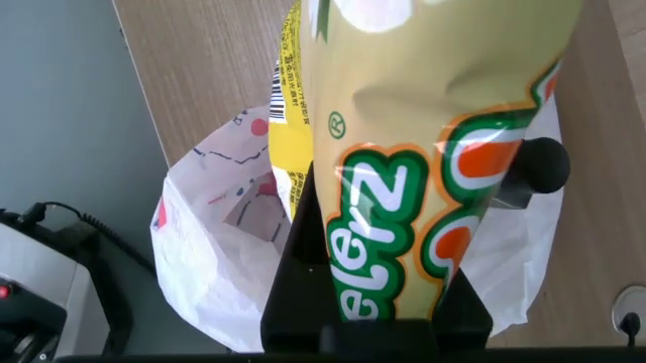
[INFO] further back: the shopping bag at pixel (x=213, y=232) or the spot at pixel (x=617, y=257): the spot at pixel (x=617, y=257)
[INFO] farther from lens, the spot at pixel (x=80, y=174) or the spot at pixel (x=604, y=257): the spot at pixel (x=80, y=174)
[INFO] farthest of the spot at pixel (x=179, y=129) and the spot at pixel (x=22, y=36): the spot at pixel (x=22, y=36)
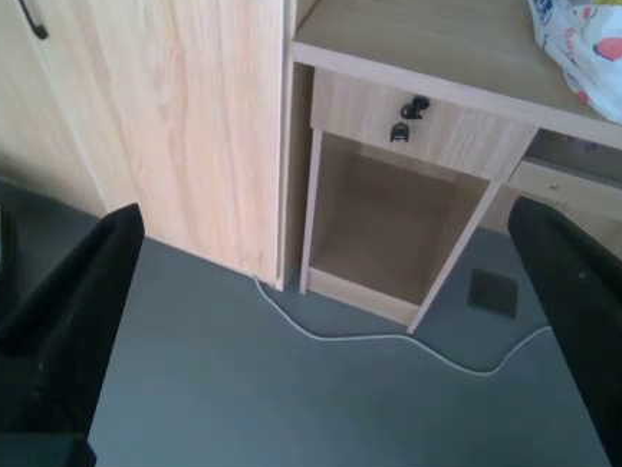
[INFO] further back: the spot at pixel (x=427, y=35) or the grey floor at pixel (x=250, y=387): the grey floor at pixel (x=250, y=387)
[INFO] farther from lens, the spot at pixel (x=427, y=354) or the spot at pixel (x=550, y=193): the spot at pixel (x=427, y=354)
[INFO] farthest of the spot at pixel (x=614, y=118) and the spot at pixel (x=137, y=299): the spot at pixel (x=137, y=299)
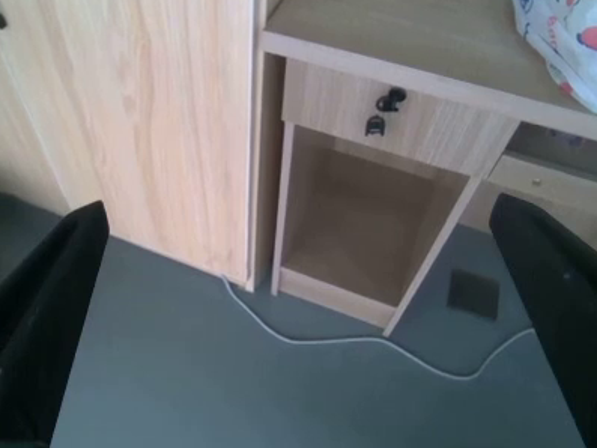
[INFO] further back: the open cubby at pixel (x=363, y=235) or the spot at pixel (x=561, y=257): the open cubby at pixel (x=363, y=235)
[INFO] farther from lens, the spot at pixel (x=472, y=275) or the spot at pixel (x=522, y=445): the spot at pixel (x=472, y=275)
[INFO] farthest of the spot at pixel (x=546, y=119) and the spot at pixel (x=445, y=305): the spot at pixel (x=445, y=305)
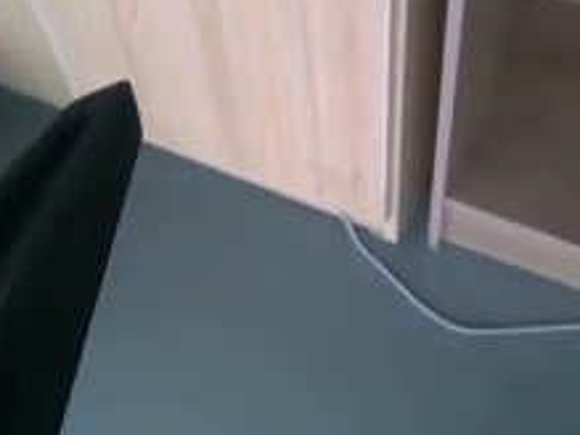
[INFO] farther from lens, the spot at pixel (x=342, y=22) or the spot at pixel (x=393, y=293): the spot at pixel (x=393, y=293)
